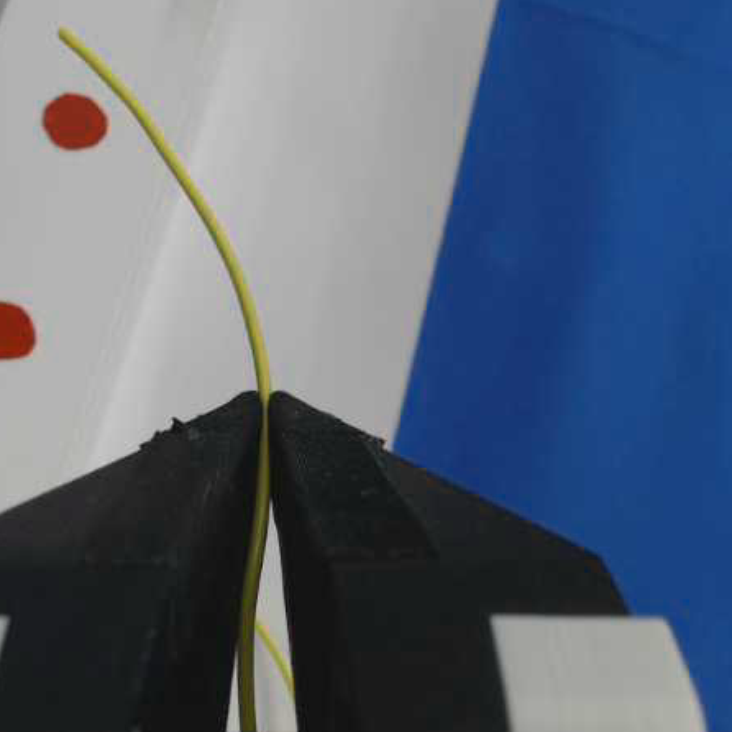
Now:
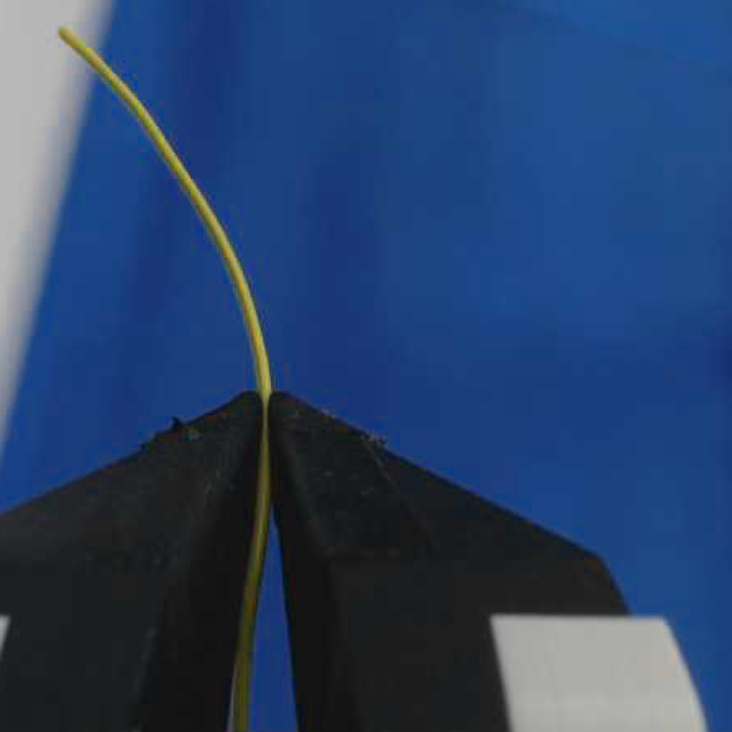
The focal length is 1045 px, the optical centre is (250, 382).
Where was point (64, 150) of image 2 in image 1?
[422, 258]
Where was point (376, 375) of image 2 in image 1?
[717, 511]
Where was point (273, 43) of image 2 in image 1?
[634, 150]
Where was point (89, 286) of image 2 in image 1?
[436, 399]
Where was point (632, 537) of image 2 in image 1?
out of view
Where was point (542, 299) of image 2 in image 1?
out of view
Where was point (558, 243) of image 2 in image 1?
out of view
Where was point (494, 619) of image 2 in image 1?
on the gripper
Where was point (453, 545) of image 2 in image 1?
on the gripper
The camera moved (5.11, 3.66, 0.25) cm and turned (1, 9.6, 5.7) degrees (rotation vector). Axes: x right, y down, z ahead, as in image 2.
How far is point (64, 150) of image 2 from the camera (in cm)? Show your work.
Same point in image 1: (422, 258)
Lens distortion: small
Without the rotation = (422, 258) rotated by (-1, -9.6, -5.7) degrees = (233, 270)
Parallax in x = 233 - 64 = 169 px
Pixels from centre = 233 - 250 = -17 px
Depth = (focal length * move right - pixels from centre * move ahead) / parallax = (1045 * 5.11 - (-17) * 0.25) / 169 = (5339.95 - (-4.25)) / 169 = 5344.2 / 169 = 31.6 cm
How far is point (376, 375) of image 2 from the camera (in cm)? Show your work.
Same point in image 1: (717, 511)
Lens distortion: small
Without the rotation = (717, 511) rotated by (-1, -9.6, -5.7) degrees = (531, 486)
Parallax in x = 531 - 376 = 155 px
Pixels from centre = 531 - 250 = 281 px
Depth = (focal length * move right - pixels from centre * move ahead) / parallax = (1045 * 5.11 - 281 * 0.25) / 155 = (5339.95 - 70.25) / 155 = 5269.7 / 155 = 34.0 cm
